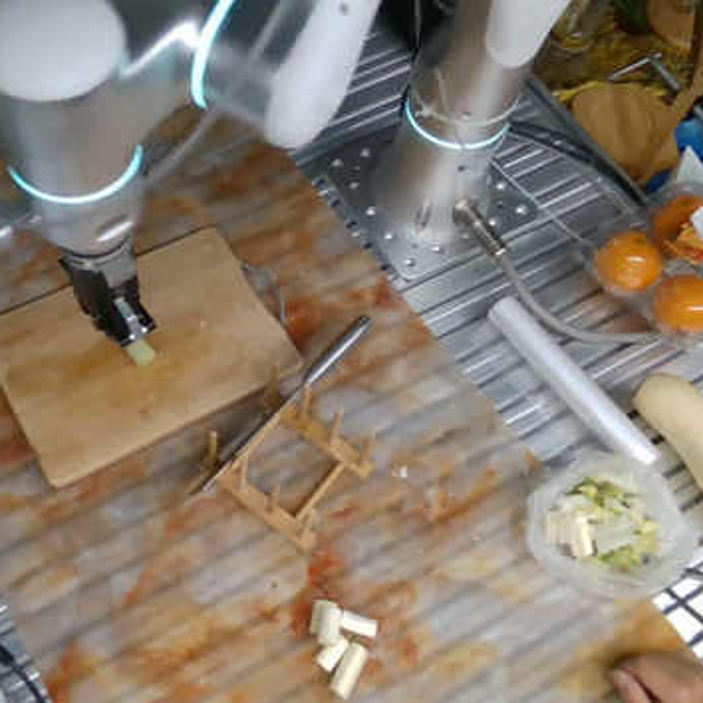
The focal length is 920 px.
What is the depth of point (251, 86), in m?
0.62
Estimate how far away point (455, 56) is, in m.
0.98
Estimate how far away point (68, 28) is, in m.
0.54
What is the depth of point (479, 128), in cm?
105.3
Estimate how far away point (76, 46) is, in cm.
54.0
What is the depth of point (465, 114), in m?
1.03
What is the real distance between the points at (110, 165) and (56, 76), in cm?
10.5
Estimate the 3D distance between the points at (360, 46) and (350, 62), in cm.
1.5
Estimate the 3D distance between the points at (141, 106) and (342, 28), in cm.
14.4
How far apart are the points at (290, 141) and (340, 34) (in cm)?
7.9
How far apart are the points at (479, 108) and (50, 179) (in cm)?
57.6
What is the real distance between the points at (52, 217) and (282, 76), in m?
0.21
